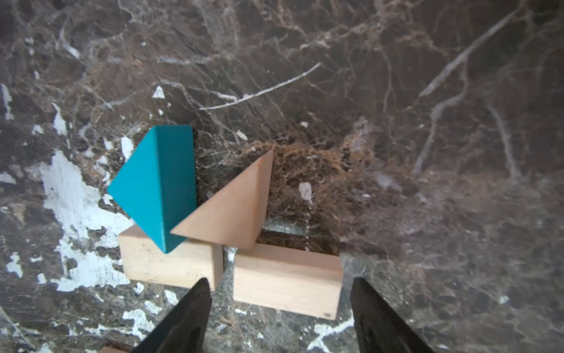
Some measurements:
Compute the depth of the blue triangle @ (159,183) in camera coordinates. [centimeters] 9.1 centimeters
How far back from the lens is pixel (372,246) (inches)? 4.4 inches
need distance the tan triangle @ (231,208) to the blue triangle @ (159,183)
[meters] 0.036 meters
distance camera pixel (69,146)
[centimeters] 12.5 centimeters
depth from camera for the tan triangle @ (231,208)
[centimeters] 8.8 centimeters
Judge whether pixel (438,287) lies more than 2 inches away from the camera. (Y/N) Y
